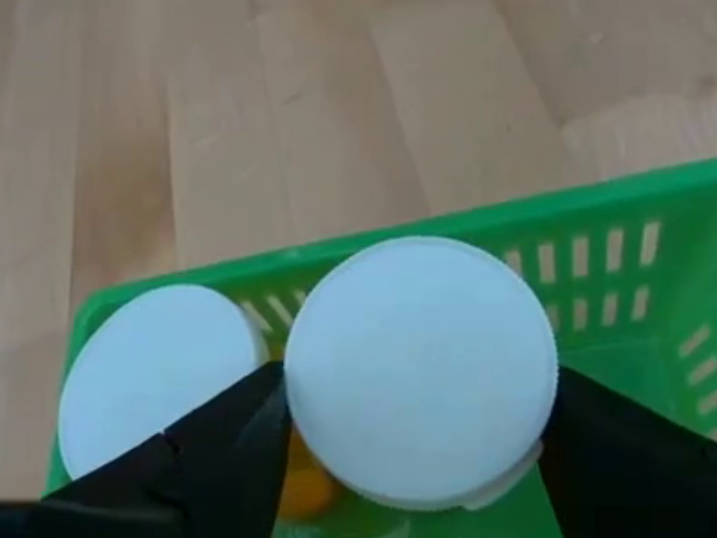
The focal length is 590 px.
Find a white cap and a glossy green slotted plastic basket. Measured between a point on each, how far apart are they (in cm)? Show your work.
White cap: at (419, 345), depth ≈ 9.8 cm
Glossy green slotted plastic basket: at (669, 260), depth ≈ 12.9 cm
Offset in the image plane ≈ 6.2 cm
Depth offset = 12.9 - 9.8 = 3.1 cm
Distance = √(offset in the image plane² + depth offset²) = √(6.2² + 3.1²) = 6.9 cm
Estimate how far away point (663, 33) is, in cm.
19.0
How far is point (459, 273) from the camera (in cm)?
10.1
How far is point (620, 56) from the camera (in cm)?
19.1
